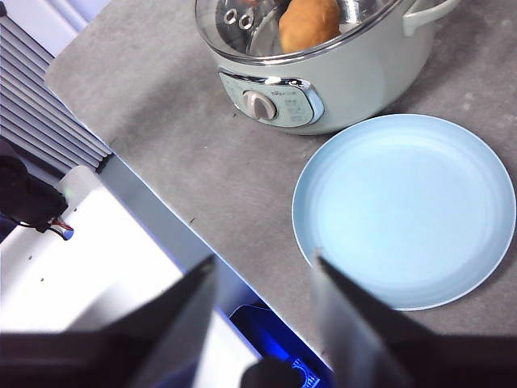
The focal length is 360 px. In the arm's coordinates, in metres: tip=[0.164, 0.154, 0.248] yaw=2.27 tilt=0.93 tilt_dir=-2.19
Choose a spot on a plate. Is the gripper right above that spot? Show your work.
Plate: at (404, 206)
Where the gripper would land: (345, 346)
Gap right in the picture ≈ 0.071 m
Gap up in the picture ≈ 0.125 m
Picture right, in the arm's axes = (cos(yaw), sin(yaw)) = (cos(2.27), sin(2.27)) = (-0.644, 0.765)
Picture up, in the arm's axes = (-sin(yaw), cos(yaw)) = (-0.765, -0.644)
Move = gap right × picture right + gap up × picture up = 0.071 × (-0.644, 0.765) + 0.125 × (-0.765, -0.644) = (-0.141, -0.026) m
Target = tip + move = (0.164, 0.154) + (-0.141, -0.026) = (0.023, 0.128) m
Distance to move = √((-0.141)² + (-0.026)²) = 0.143 m
Lined up (within 0.02 m)? 0.143 ≥ 0.02, so no
